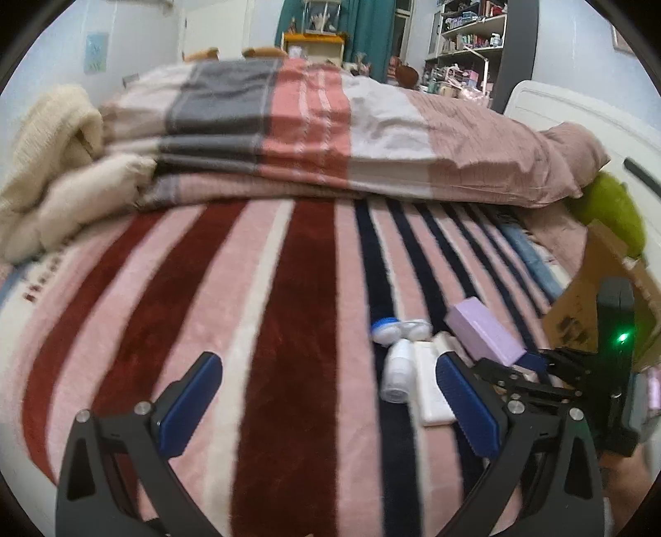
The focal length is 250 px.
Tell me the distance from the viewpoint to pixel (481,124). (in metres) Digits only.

0.433

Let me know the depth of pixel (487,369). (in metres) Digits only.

0.176

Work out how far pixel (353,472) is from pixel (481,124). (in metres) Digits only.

0.671

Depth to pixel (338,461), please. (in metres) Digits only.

0.148

